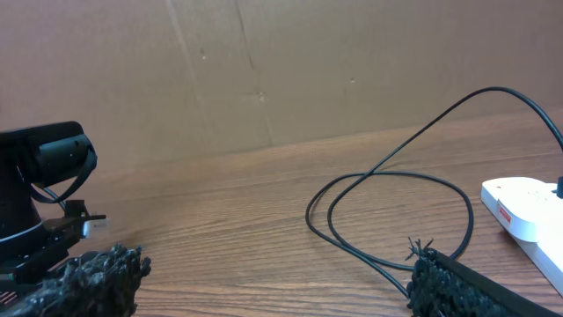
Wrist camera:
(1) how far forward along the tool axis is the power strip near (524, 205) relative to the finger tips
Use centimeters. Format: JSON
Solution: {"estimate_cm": 14.9}
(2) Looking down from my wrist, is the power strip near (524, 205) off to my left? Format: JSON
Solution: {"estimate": false}
